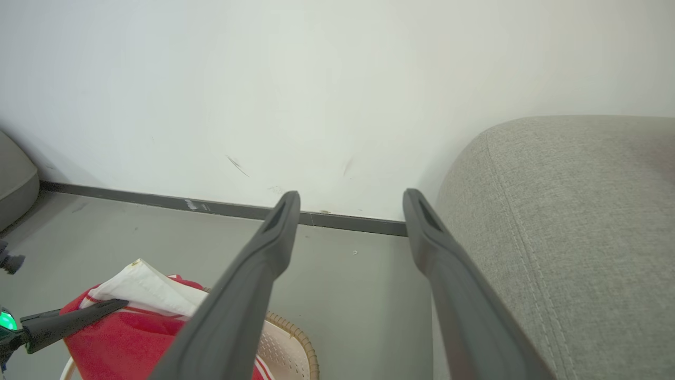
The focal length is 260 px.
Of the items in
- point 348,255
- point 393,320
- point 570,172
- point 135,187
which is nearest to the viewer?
point 570,172

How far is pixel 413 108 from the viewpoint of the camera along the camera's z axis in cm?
38.5

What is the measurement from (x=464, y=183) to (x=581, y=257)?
0.465 feet

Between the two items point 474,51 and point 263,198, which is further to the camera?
point 263,198

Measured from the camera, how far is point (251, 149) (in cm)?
52.3

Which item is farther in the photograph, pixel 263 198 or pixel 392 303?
pixel 263 198

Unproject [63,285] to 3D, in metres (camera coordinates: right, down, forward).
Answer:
(-0.645, 0.229, 0.576)

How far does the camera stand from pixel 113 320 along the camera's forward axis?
24.0cm

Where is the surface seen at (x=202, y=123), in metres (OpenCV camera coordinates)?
(-0.267, -0.128, 0.513)

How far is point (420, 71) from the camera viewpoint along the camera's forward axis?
1.145ft

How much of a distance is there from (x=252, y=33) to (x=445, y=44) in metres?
0.266

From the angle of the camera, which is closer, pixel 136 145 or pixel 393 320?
pixel 393 320

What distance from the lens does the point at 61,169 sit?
78.2 centimetres

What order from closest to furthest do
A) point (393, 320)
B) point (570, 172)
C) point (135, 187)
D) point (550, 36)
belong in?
point (570, 172)
point (550, 36)
point (393, 320)
point (135, 187)

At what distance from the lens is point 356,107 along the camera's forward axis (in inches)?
16.00

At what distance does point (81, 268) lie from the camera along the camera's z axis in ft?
2.005

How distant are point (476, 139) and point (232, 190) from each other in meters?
0.530

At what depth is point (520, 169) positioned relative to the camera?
0.223 m

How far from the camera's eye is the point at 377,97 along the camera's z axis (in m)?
0.388

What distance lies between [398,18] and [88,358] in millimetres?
486

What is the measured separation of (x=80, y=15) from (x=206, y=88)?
24.9 centimetres

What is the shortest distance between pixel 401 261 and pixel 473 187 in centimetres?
31.3

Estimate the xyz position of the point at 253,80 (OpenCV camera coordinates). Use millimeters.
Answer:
(-135, -176, 422)
